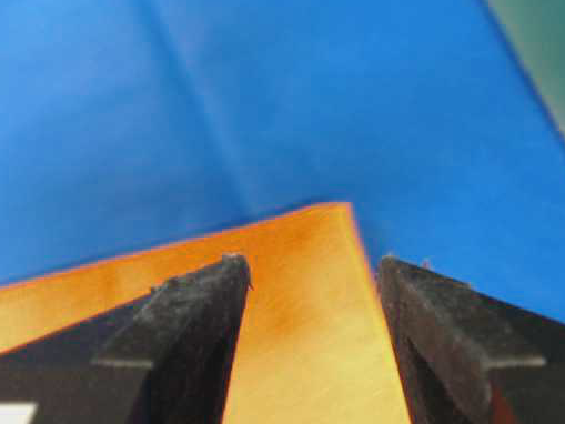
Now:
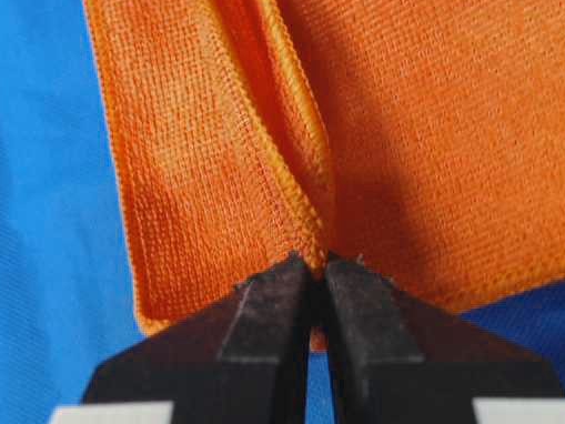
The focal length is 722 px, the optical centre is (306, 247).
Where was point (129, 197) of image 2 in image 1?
out of view
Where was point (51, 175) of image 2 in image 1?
out of view
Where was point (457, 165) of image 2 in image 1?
out of view
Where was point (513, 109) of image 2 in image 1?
out of view
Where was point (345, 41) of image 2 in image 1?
out of view
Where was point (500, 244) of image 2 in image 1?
out of view
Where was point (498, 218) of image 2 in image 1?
out of view
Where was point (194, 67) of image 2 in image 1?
out of view
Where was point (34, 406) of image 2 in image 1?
out of view
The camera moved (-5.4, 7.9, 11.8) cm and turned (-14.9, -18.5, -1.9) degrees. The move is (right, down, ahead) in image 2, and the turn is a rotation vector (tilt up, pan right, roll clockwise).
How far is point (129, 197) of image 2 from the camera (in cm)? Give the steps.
Same point in image 1: out of view, so can't triangulate
Estimated depth ≈ 18.6 cm
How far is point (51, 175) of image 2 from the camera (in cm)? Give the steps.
Same point in image 1: out of view, so can't triangulate
Estimated depth ≈ 22.1 cm
